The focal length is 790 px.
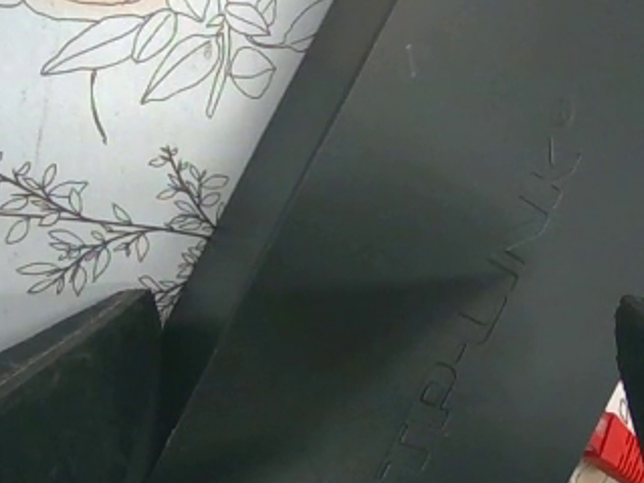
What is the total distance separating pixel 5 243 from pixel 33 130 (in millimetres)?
20

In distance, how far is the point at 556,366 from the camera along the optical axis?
0.17m

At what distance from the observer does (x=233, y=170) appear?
6.17 inches

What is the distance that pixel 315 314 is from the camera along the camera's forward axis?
14.4 cm

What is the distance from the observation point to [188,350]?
0.14 metres

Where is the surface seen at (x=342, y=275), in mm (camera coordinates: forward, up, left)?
(144, -6, -4)

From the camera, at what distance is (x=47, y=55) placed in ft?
0.45

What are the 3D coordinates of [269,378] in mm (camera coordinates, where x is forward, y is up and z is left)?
(143, -24, 9)

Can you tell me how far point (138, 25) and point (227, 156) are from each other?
2.9cm

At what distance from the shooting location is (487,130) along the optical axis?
150 mm

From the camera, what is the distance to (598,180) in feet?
0.54

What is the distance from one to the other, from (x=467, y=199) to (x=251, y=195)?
41 millimetres

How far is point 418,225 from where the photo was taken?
14.9 centimetres

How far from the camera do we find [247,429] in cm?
14.3

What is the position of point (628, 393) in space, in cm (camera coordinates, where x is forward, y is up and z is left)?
(13.9, -2.7, -5.5)

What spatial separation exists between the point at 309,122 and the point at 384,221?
0.02 meters

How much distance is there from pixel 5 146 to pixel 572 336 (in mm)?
121

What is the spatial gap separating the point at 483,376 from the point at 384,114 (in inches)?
2.41

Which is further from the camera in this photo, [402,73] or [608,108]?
[608,108]
